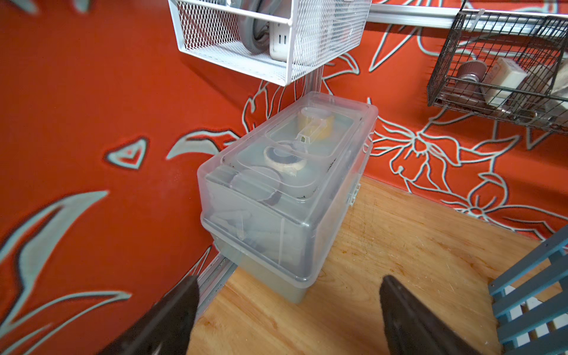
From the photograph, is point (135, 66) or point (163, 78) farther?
point (163, 78)

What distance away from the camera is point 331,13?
21.3cm

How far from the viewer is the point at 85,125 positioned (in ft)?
0.614

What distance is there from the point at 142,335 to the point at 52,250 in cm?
22.7

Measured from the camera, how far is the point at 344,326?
1.083 ft

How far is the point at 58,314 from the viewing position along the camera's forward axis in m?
0.214

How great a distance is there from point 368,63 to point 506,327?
54.4cm

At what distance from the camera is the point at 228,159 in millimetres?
297

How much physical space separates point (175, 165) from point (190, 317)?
238 millimetres

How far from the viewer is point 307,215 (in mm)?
236

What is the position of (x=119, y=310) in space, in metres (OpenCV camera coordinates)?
(-0.233, 0.181, 0.277)

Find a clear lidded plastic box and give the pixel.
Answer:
(286, 190)

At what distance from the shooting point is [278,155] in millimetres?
318

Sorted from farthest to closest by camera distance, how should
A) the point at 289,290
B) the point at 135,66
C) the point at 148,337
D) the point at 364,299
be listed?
the point at 364,299 → the point at 289,290 → the point at 135,66 → the point at 148,337

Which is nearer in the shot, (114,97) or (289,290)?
(114,97)

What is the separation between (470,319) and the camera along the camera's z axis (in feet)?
1.134

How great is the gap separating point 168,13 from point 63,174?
0.185 m

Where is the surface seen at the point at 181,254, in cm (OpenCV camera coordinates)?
(-18.7, 13.6, 35.0)
